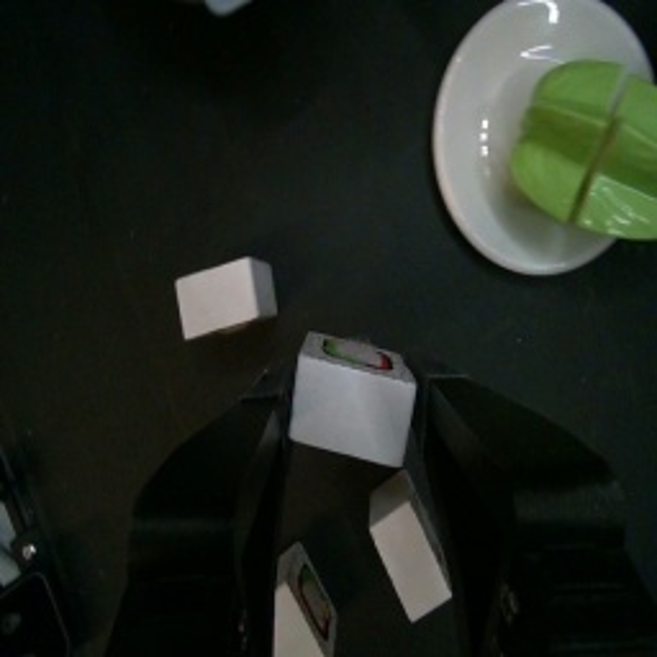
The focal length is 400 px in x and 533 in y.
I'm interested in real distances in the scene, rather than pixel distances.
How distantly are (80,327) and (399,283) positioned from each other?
195 millimetres

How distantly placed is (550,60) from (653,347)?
0.381 ft

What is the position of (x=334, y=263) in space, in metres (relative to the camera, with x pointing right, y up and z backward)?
(0.004, 0.027, -0.218)

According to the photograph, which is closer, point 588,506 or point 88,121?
point 588,506

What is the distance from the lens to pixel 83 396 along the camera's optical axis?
247 millimetres

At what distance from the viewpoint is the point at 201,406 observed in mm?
232

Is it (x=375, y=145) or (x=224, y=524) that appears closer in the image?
(x=224, y=524)

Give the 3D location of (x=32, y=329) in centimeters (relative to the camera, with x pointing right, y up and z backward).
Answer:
(-19.0, 0.0, -25.5)

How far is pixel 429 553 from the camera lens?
18.6cm

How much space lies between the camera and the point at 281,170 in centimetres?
22.5

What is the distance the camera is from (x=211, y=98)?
23.4cm

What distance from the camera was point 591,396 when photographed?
0.195 metres

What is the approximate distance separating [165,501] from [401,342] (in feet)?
0.505

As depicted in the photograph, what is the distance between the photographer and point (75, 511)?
24.6cm

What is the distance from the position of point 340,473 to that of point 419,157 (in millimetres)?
132

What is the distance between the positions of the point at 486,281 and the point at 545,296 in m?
0.029

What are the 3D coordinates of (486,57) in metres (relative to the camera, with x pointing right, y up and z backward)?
(0.080, 0.103, -0.202)

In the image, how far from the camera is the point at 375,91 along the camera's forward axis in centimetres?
21.6

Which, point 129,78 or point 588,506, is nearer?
point 588,506

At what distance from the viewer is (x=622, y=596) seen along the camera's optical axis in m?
0.066

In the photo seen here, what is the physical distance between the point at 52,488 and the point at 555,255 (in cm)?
30.6
